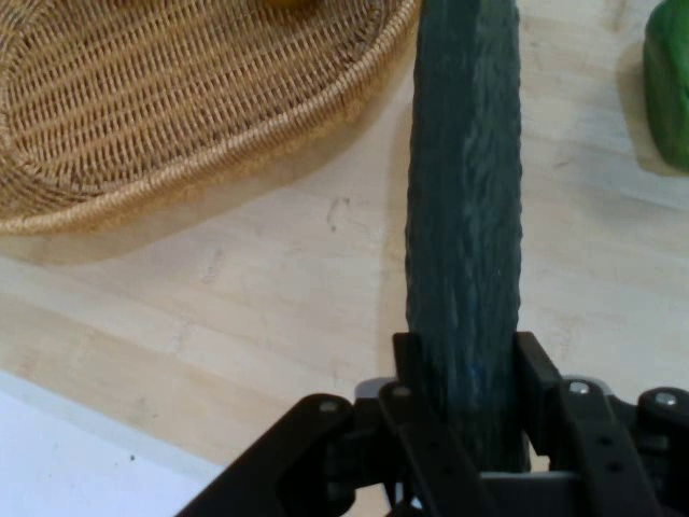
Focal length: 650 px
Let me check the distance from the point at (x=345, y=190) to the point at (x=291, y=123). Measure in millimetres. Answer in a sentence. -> The distance from the point at (x=345, y=190) to the point at (x=291, y=123) is 80 millimetres.
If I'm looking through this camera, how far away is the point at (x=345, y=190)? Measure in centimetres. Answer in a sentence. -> The point at (x=345, y=190) has a depth from the camera of 39.6 centimetres.
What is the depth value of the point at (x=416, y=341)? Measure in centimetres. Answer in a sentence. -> The distance between the lens and the point at (x=416, y=341) is 17.3 centimetres.
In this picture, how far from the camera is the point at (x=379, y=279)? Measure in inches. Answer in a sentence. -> The camera sees the point at (x=379, y=279) at a depth of 14.8 inches.
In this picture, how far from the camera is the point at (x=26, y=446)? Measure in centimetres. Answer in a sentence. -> The point at (x=26, y=446) has a depth from the camera of 39.6 centimetres.
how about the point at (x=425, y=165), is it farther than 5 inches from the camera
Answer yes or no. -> Yes
